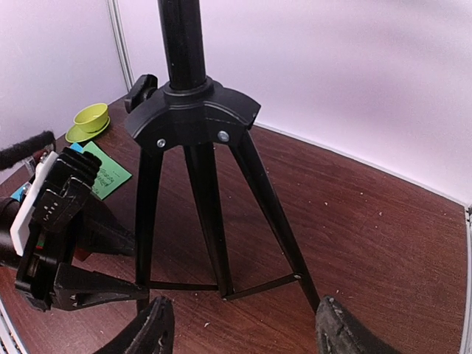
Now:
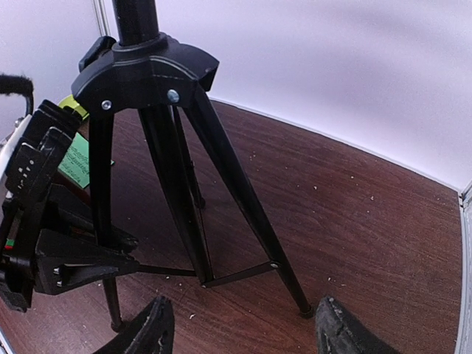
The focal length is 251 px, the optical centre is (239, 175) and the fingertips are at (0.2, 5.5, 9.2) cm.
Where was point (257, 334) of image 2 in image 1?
[267, 342]
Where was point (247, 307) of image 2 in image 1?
[259, 317]
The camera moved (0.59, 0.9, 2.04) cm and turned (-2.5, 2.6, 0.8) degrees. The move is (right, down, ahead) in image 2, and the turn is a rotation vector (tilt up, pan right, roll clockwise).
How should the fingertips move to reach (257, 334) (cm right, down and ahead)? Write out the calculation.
Match in image 1: (267, 342)
Lens distortion: too large to triangulate
Estimated depth ≈ 27.2 cm
Right of the camera ≈ 2.2 cm
Down from the camera ≈ 20.1 cm
Offset = (right, down, depth) − fingertips = (2.2, 20.1, 27.2) − (0.2, 5.5, 9.2) = (2.0, 14.6, 18.0) cm
Between the fingers? no
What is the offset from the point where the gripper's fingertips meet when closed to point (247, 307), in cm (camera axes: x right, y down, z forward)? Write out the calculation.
Match in image 1: (259, 317)
Lens distortion: too large to triangulate
Estimated depth ≈ 29.7 cm
Right of the camera ≈ 1.0 cm
Down from the camera ≈ 17.3 cm
Offset = (right, down, depth) − fingertips = (1.0, 17.3, 29.7) − (0.2, 5.5, 9.2) = (0.8, 11.8, 20.5) cm
Between the fingers? no
